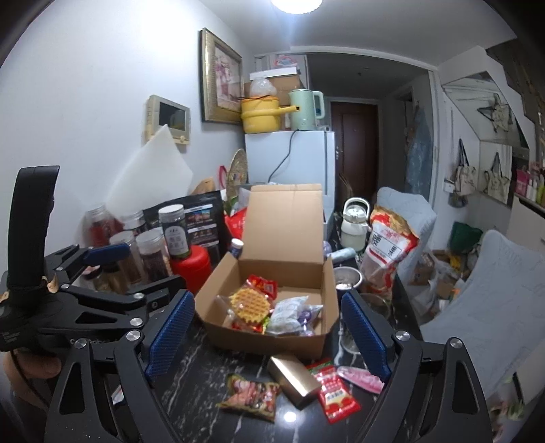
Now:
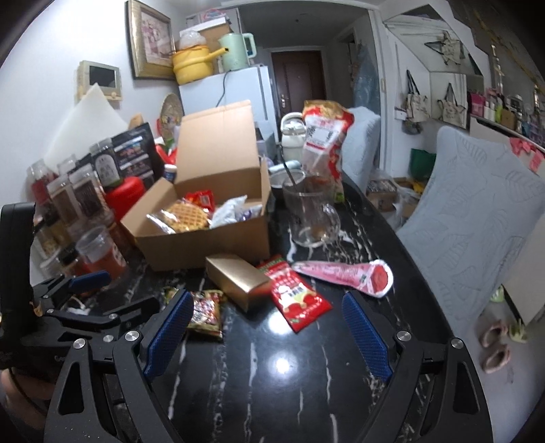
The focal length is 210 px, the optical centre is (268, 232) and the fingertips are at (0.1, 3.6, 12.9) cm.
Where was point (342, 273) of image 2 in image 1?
[375, 383]
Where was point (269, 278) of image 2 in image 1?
[319, 382]
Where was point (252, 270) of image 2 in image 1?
[308, 375]
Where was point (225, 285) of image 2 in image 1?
[282, 381]
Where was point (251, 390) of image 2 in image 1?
out of view
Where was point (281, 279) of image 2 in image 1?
[328, 382]
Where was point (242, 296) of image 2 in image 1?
[297, 396]
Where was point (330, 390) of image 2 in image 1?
out of view
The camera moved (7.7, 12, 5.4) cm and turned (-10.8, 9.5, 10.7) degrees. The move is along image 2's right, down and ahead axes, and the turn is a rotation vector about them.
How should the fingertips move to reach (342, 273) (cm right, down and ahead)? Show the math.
Same point in image 1: (375, 383)
Lens distortion: too large to triangulate
Depth ≈ 29.4 cm
Right of the camera ≈ 11.1 cm
Down from the camera ≈ 6.1 cm
From the fingertips = (right, down, depth) − fingertips = (11.1, 6.1, 29.4) − (0.1, 3.6, 12.9) = (11.0, 2.5, 16.5) cm
Between the fingers? no
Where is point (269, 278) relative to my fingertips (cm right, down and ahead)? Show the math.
Same point in image 1: (319, 382)
Lens distortion: too large to triangulate
Depth ≈ 27.5 cm
Right of the camera ≈ 0.1 cm
Down from the camera ≈ 6.2 cm
From the fingertips = (right, down, depth) − fingertips = (0.1, 6.2, 27.5) − (0.1, 3.6, 12.9) = (0.0, 2.6, 14.6) cm
Between the fingers? no
